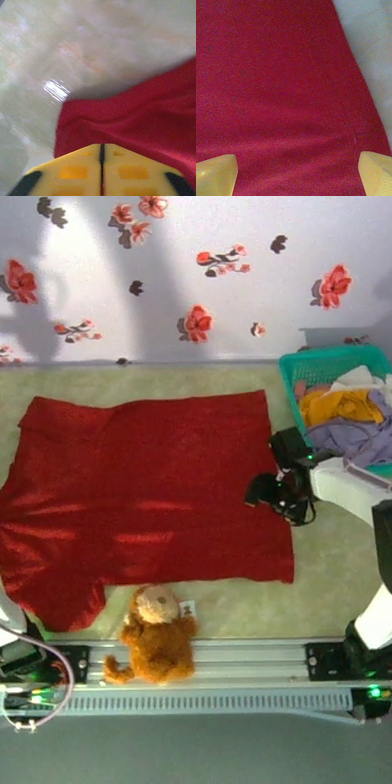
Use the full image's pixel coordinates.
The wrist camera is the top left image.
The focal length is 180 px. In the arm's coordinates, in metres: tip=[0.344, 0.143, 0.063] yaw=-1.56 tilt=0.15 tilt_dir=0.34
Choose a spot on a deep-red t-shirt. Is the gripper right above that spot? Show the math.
Deep-red t-shirt: pixel (175, 113)
Spot straight below the gripper: (106, 103)
Gap right in the image ≈ 0.051 m
Gap up in the image ≈ -0.006 m
Image right, in the arm's axes = (cos(yaw), sin(yaw)) = (cos(-1.56), sin(-1.56)) = (0.011, -1.000)
Image up, in the arm's axes = (-sin(yaw), cos(yaw)) = (1.000, 0.011)
Move = gap right · image right + gap up · image up = 0.051 · (0.011, -1.000) + (-0.006) · (1.000, 0.011) = (-0.005, -0.051) m
New position = tip + move = (0.344, 0.143) + (-0.005, -0.051) = (0.339, 0.092) m
Length of the move = √((-0.005)² + (-0.051)²) = 0.051 m
Lined up (within 0.02 m)? 0.051 ≥ 0.02, so no
